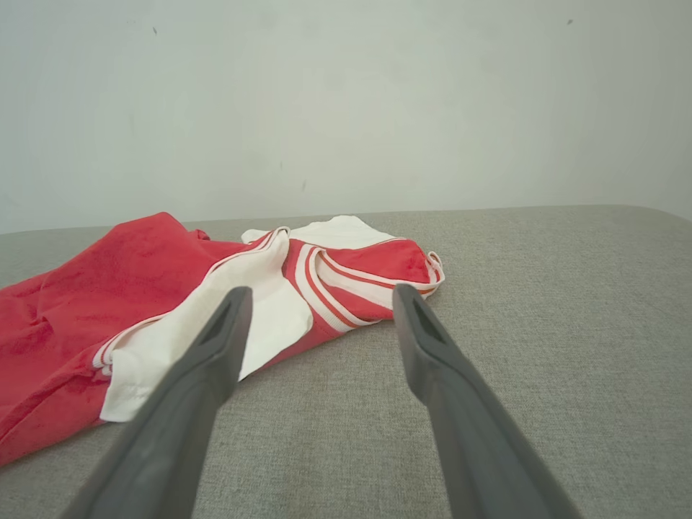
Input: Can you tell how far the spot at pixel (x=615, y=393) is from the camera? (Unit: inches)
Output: Approximately 7.9 inches.
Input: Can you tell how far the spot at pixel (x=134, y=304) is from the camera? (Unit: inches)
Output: Approximately 10.7 inches.
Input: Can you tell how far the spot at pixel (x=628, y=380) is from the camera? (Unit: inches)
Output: Approximately 8.2 inches.
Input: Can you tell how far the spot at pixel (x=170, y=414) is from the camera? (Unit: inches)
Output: Approximately 2.6 inches.
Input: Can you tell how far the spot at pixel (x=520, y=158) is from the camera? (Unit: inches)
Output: Approximately 23.3 inches.
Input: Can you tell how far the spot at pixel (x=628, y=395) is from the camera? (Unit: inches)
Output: Approximately 7.8 inches.
